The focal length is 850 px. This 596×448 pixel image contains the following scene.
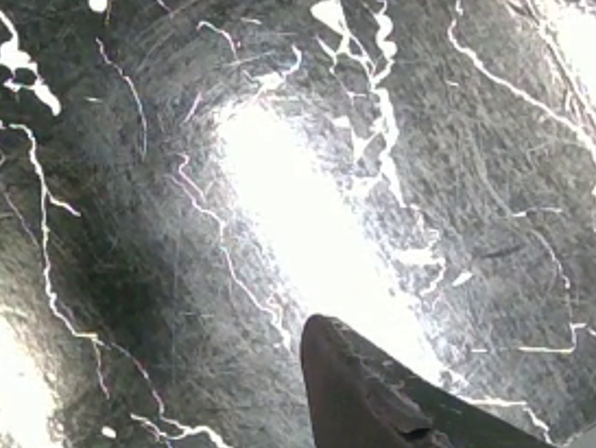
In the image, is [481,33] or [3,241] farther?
[481,33]

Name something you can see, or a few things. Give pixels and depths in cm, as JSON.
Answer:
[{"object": "black white-veined tabletop", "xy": [175, 20], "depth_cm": 25.8}]

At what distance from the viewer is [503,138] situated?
0.280 meters

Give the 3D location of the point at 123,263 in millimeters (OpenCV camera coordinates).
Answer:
(-54, 12, 259)

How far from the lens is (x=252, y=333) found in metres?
0.268

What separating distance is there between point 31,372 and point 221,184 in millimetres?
83

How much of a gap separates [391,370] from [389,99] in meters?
0.169

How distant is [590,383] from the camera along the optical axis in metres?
0.290

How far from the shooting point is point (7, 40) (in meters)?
0.249

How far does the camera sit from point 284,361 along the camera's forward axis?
27.1 cm

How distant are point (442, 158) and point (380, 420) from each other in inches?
7.09

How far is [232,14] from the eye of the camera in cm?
26.2

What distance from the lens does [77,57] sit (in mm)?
253

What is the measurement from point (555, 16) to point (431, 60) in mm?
41

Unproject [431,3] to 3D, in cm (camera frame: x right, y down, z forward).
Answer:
(4.0, -6.8, 27.3)

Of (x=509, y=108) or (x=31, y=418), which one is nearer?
(x=31, y=418)

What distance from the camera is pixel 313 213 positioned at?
270 millimetres
